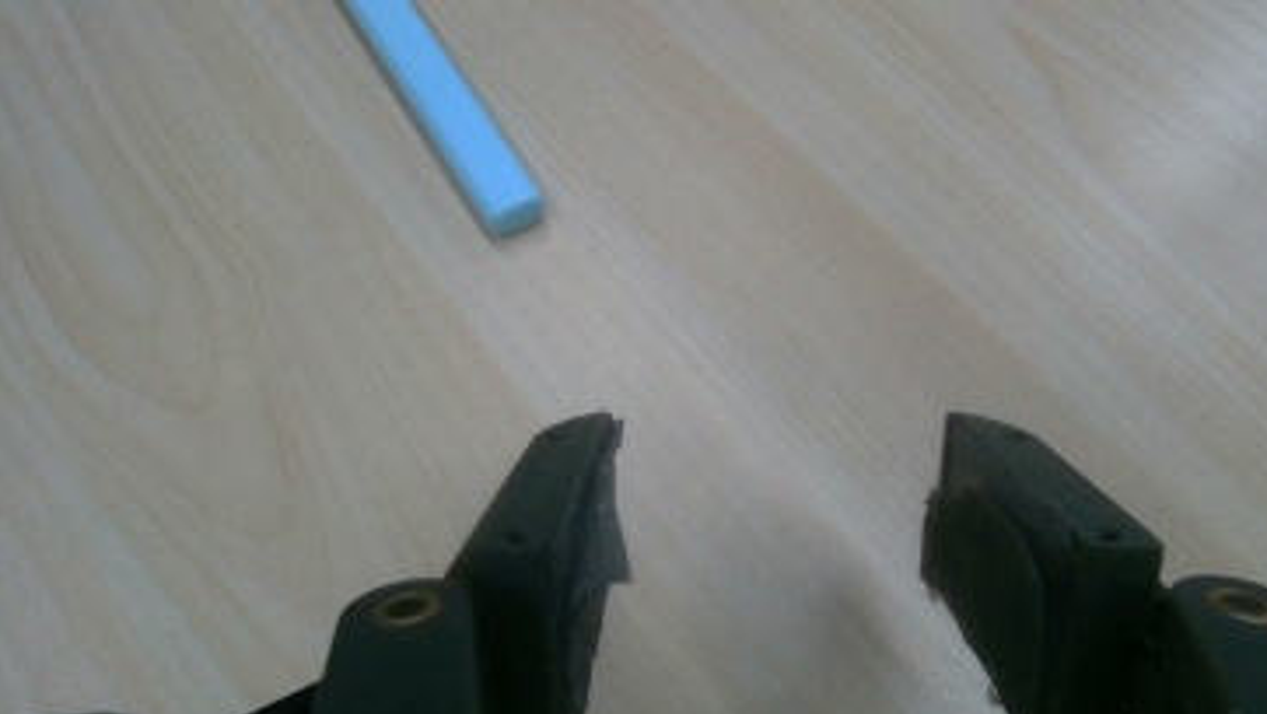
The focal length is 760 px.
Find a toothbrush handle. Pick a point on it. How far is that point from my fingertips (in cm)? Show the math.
Where the fingertips would meet: pixel (769, 478), depth ≈ 11.2 cm
Toothbrush handle: pixel (442, 113), depth ≈ 16.3 cm
Ahead = object depth − fingertip depth = 16.3 − 11.2 = 5.1 cm
Right of the fingertips ≈ -6.6 cm
Down from the fingertips ≈ -7.5 cm
Straight-line distance = √(ahead² + right² + down²) = √(5.1² + (-6.6)² + (-7.5)²) = 11.2 cm
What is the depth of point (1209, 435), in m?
0.146
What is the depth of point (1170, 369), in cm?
15.2
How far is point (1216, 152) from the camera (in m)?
0.176
